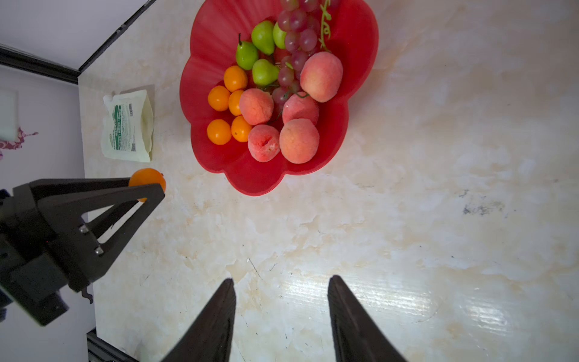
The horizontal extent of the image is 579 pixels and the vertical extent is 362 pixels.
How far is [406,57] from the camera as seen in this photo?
19.8 centimetres

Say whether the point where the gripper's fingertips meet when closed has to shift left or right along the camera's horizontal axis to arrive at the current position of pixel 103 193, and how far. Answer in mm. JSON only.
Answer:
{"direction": "left", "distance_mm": 139}

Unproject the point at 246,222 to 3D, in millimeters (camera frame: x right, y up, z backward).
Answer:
(-53, -69, -300)

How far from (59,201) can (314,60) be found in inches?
8.83

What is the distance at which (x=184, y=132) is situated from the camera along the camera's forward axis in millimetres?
366

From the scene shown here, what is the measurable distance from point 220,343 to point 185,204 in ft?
1.083

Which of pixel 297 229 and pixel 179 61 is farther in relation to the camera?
pixel 179 61

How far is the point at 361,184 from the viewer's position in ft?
0.724

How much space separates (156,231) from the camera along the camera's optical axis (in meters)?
0.415

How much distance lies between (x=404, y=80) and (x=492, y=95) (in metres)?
0.068

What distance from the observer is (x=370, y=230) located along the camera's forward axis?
0.714 feet

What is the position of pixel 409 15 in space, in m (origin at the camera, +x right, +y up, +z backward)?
(0.124, 0.142, -0.197)

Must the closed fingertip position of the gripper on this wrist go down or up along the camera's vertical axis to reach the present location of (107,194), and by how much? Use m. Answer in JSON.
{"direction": "up", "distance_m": 0.034}

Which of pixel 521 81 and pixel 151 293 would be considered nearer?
pixel 521 81

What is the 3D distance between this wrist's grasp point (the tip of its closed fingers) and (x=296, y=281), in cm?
18.7

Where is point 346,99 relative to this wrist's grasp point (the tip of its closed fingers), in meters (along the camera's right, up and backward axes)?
(0.057, 0.111, -0.083)

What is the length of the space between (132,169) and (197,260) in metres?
0.259

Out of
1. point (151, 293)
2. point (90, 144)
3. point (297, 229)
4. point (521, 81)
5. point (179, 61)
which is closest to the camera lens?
point (521, 81)

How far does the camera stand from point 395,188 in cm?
20.5

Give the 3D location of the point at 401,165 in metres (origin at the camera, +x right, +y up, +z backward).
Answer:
(0.120, 0.006, -0.202)

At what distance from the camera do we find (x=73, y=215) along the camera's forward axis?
14.1 cm

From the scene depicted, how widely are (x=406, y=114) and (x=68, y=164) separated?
875 mm

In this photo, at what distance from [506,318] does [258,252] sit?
25.2cm

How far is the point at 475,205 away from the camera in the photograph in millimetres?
176

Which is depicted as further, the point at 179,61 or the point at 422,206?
the point at 179,61

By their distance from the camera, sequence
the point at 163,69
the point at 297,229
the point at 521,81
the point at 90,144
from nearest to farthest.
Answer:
the point at 521,81 < the point at 297,229 < the point at 163,69 < the point at 90,144

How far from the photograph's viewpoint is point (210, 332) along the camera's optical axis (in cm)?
6.5
